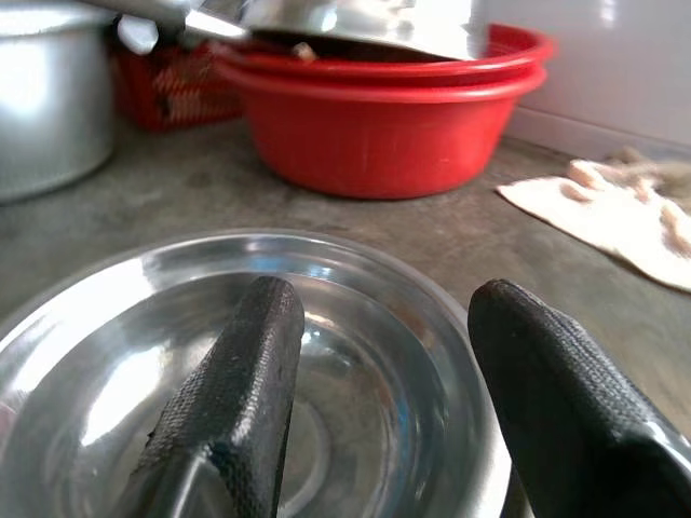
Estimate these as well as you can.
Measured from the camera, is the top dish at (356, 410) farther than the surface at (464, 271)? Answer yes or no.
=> No.
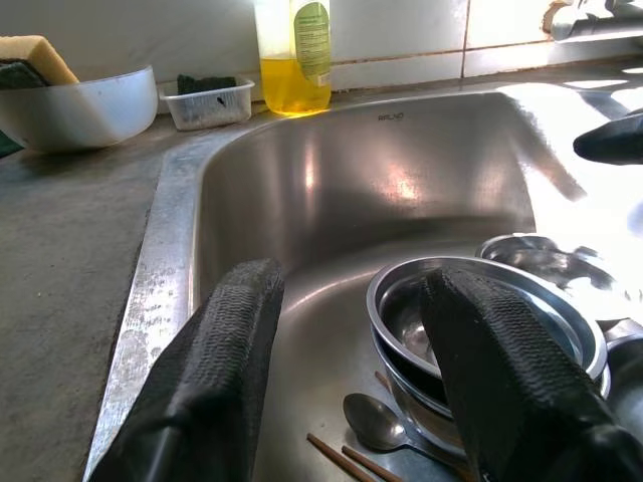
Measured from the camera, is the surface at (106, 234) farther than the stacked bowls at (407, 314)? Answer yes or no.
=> No.
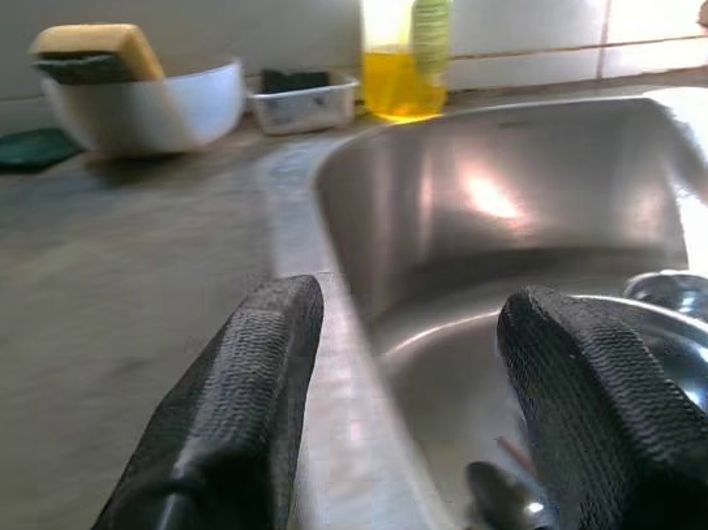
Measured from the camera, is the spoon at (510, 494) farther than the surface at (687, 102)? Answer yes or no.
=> No.
